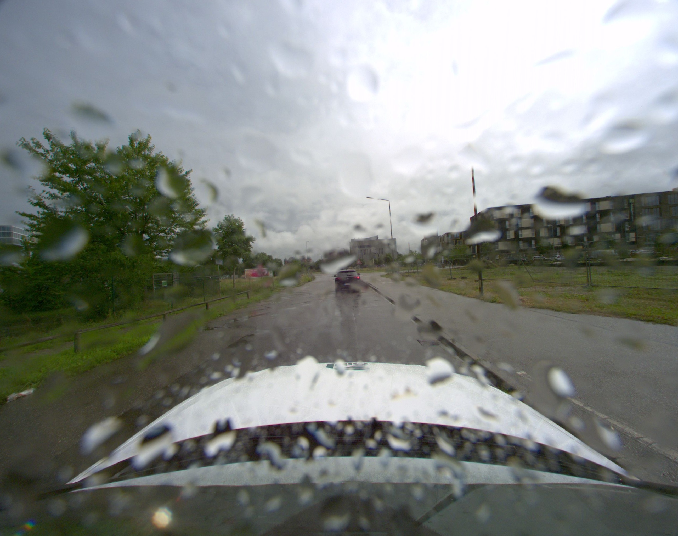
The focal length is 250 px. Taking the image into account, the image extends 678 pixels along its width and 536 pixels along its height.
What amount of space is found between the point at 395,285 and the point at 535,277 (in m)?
9.12

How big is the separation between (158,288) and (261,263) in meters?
29.2

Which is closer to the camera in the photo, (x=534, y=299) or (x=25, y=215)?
(x=534, y=299)

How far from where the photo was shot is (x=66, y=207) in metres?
13.2

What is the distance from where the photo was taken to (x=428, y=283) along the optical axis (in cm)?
1824

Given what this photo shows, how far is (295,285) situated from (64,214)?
61.1 ft

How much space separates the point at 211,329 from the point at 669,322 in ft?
39.8

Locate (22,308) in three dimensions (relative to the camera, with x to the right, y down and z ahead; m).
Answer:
(-18.81, 2.43, 14.86)

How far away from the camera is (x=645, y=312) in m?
5.54

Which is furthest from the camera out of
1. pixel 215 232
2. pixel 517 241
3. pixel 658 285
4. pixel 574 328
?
pixel 517 241

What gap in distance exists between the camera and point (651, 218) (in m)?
66.3

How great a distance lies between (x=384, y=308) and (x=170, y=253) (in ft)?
45.5

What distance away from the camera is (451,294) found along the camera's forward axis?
37.3 feet

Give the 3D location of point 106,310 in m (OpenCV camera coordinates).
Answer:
(-9.81, 1.81, 10.48)

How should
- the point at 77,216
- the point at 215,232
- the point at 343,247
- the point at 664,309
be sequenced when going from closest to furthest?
the point at 664,309
the point at 77,216
the point at 215,232
the point at 343,247

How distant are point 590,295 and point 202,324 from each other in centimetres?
1293

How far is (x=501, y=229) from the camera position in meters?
72.5

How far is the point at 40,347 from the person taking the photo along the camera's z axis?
634cm

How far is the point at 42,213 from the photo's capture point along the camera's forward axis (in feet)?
36.9

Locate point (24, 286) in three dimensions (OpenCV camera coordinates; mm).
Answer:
(-19468, 1197, 15495)

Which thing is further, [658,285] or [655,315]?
[658,285]

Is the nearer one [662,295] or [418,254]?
[662,295]

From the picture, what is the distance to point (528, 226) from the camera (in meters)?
71.3
